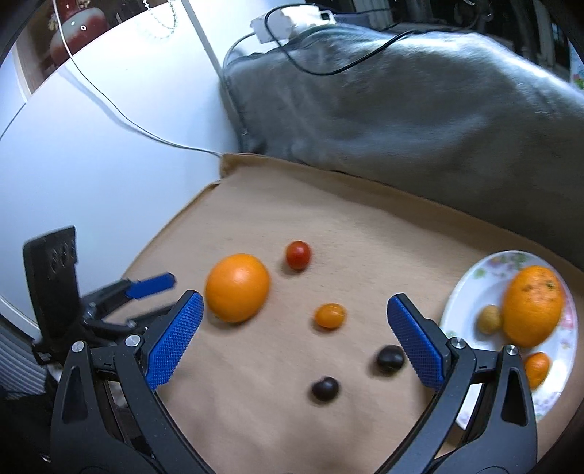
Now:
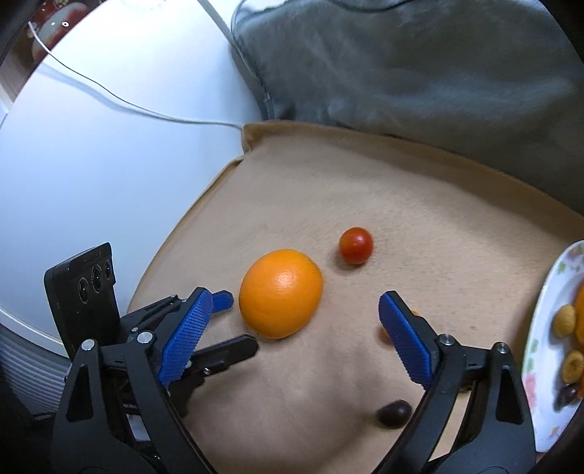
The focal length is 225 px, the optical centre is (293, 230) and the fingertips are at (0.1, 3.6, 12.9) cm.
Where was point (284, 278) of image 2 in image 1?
[241, 273]
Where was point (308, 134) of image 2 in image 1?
[273, 166]
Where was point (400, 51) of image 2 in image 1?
[345, 105]
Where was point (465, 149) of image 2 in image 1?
[394, 182]
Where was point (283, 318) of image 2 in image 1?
[238, 305]
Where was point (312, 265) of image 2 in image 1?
[263, 268]
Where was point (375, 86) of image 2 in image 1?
[325, 132]
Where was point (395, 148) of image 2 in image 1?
[341, 181]
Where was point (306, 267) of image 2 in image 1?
[259, 268]
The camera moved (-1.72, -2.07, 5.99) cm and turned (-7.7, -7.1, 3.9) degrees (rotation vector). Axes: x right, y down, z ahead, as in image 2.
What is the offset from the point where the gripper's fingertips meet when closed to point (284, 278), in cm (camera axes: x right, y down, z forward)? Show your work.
Match in image 1: (241, 273)
Lens distortion: small
With the camera's turn undone = (241, 273) rotated by (7.7, 7.1, -3.9) degrees = (272, 244)
Shift in y = 244 - 278 = -34 px
Pixels from centre = 244 - 230 = 14 px
Depth = (focal length * move down - pixels from centre * move ahead) / shift = (225 * (-2.07) - 14 * 5.99) / (-34) = (-465.75 - 83.86) / (-34) = -549.61 / (-34) = 16.2 cm
Right of the camera = (x - centre x) * depth / focal length = (284 - 293) * 16.2 / 225 = -0.6 cm
Down from the camera = (y - centre y) * depth / focal length = (278 - 230) * 16.2 / 225 = 3.5 cm
Offset = (right, down, depth) - fingertips = (-0.6, 3.5, 16.2) - (0.1, 3.6, 12.9) = (-0.7, -0.1, 3.3) cm
Between the fingers? no
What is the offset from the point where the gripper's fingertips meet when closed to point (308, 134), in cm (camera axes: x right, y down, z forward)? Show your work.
Match in image 1: (273, 166)
Lens distortion: too large to triangulate
Depth: about 29.5 cm
Right of the camera: about 2.1 cm
Down from the camera: about -13.5 cm
Offset = (right, down, depth) - fingertips = (2.1, -13.5, 29.5) - (0.1, 3.6, 12.9) = (2.0, -17.1, 16.6) cm
Between the fingers? no
